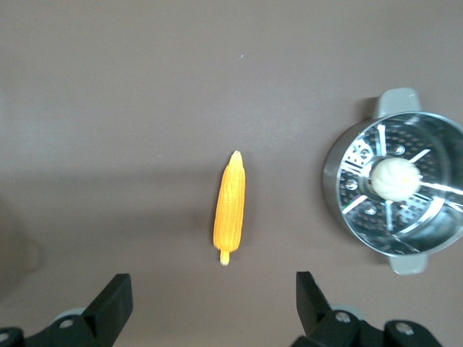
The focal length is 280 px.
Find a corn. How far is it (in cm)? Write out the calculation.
Location: (230, 204)
Edge pixels: (223, 264), (237, 151)
Span in pixels = sqrt((237 - 223)^2 + (264 - 151)^2) = 114 px
Actual span ≈ 21.6 cm
Distance from the camera = focal length * actual span / span in pixels = 280 * 21.6 / 114 = 53.1 cm
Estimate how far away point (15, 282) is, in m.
0.551
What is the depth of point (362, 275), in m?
0.546
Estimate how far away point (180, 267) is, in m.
0.547
